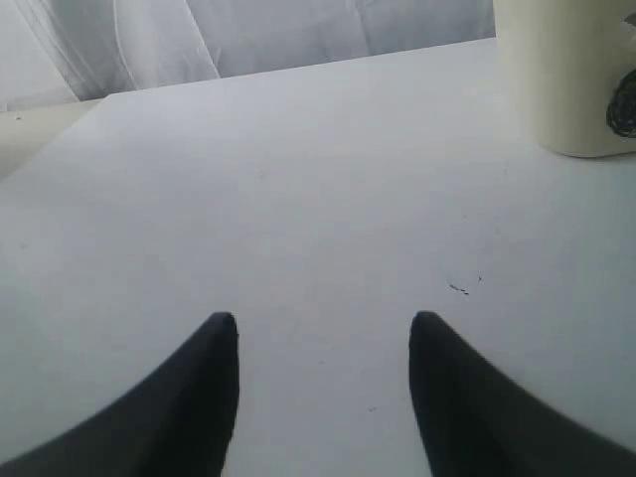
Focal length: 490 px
Input: checking depth order, the circle bin at <566, 79> or the spot at <476, 365> nearer the camera?
Output: The spot at <476, 365>
Input: Please tell me the depth of the spot at <278, 246> as seen from the camera. (in inches) A rough figure will do.
Output: About 16 inches
Input: Is the spot at <513, 430> set back farther from the camera than the spot at <176, 242>? (yes/no)
Output: No
